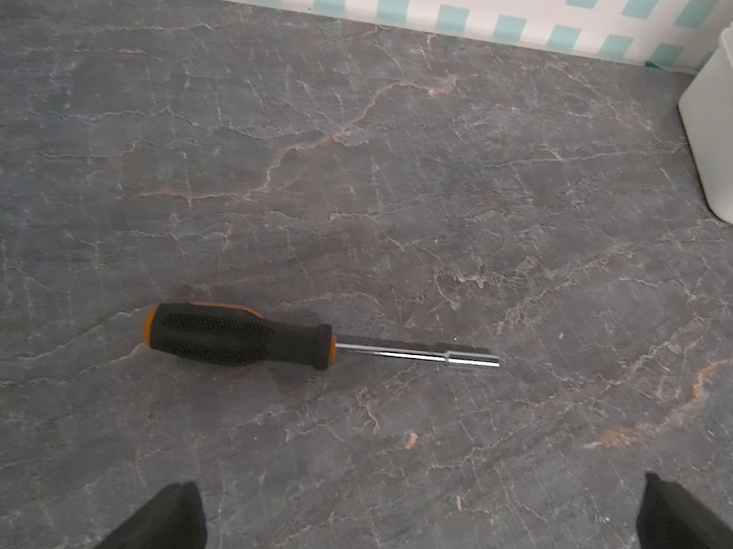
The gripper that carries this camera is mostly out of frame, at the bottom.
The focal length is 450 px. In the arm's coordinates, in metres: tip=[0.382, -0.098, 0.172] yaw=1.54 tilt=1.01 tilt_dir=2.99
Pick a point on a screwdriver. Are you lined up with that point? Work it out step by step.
Screwdriver: at (250, 334)
Spot straight below the gripper: (352, 533)
Gap right in the image ≈ -0.062 m
Gap up in the image ≈ 0.084 m
Image right, in the arm's axes = (cos(yaw), sin(yaw)) = (cos(1.54), sin(1.54)) = (0.031, 1.000)
Image up, in the arm's axes = (-sin(yaw), cos(yaw)) = (-1.000, 0.031)
Move = gap right × image right + gap up × image up = -0.062 × (0.031, 1.000) + 0.084 × (-1.000, 0.031) = (-0.086, -0.059) m
Goal = tip + move = (0.382, -0.098) + (-0.086, -0.059) = (0.296, -0.157) m
Length of the move = √((-0.086)² + (-0.059)²) = 0.104 m
Lined up (within 0.02 m)? 0.104 ≥ 0.02, so no
